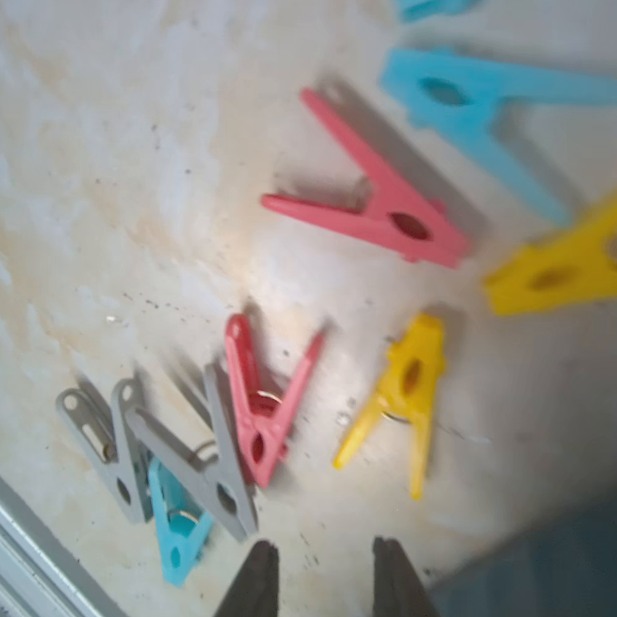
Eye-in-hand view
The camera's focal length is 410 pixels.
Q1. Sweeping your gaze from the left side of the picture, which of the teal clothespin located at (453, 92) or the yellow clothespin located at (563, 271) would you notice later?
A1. the yellow clothespin

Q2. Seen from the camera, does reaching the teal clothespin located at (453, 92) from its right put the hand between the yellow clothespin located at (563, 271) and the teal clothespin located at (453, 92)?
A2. yes

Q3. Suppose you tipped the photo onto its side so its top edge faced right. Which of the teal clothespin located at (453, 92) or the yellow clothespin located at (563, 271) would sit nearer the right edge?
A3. the teal clothespin

